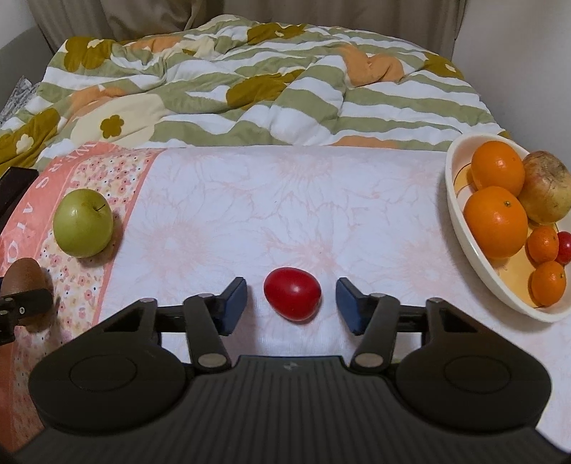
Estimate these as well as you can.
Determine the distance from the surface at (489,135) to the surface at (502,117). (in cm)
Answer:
78.5 cm
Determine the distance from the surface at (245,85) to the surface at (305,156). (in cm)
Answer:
45.6 cm
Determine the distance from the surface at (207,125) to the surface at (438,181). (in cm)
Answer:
47.2 cm
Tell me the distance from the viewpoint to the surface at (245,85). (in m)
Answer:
0.569 m
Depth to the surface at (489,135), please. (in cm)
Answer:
20.3 cm
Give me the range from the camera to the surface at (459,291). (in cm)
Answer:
16.3 cm
